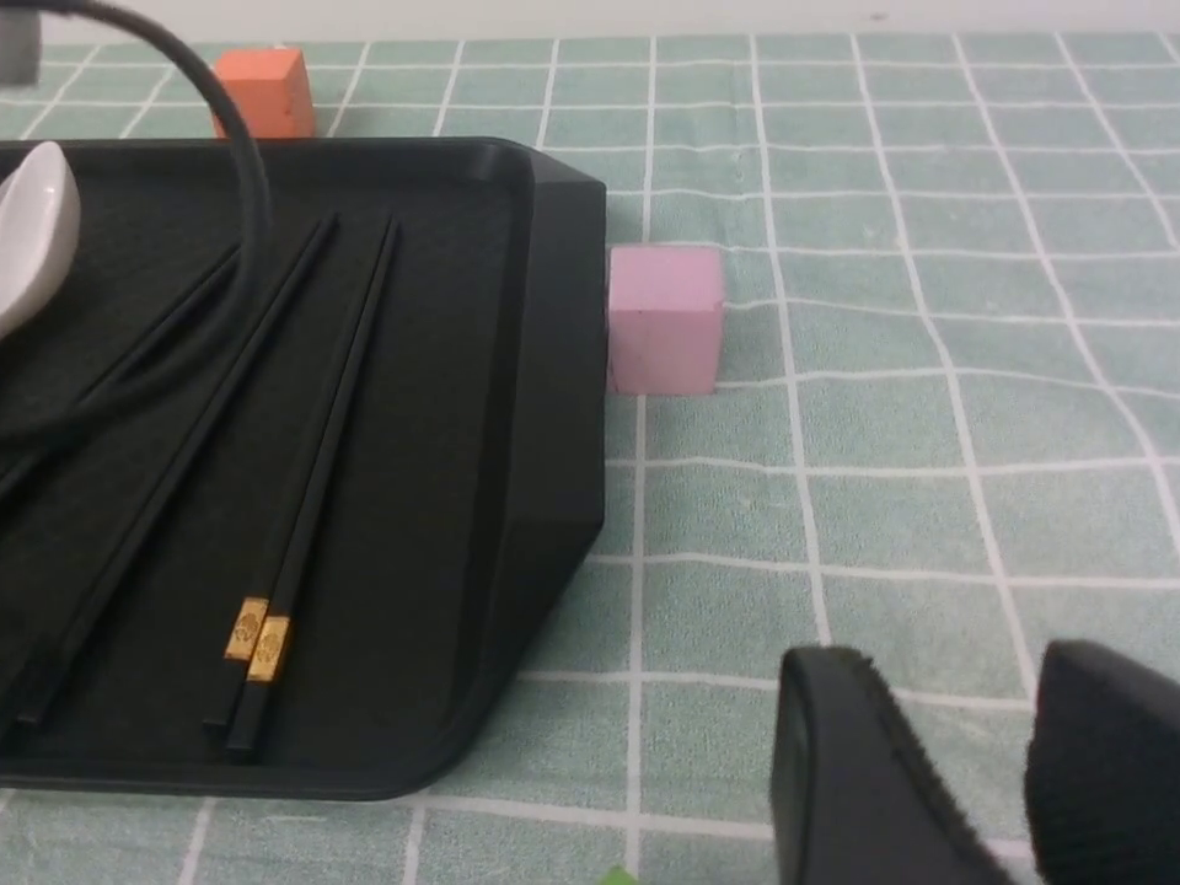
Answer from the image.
Query: Does the pink cube at (666,316) measure wider than 7 cm across?
Result: Nope.
Query: Which one is deeper in the image, the pink cube at (666,316) or the orange cube at (262,90)?
Result: Looks like the orange cube.
